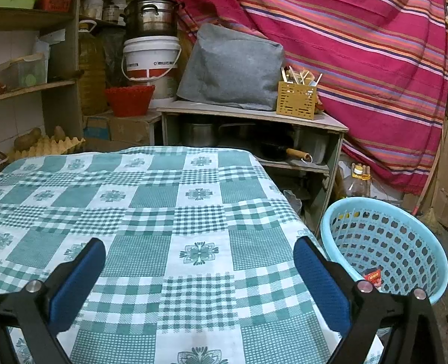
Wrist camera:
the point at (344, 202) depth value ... 0.36 meters
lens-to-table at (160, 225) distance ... 0.33 meters
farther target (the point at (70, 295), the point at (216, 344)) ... the point at (216, 344)
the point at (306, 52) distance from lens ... 0.97 meters
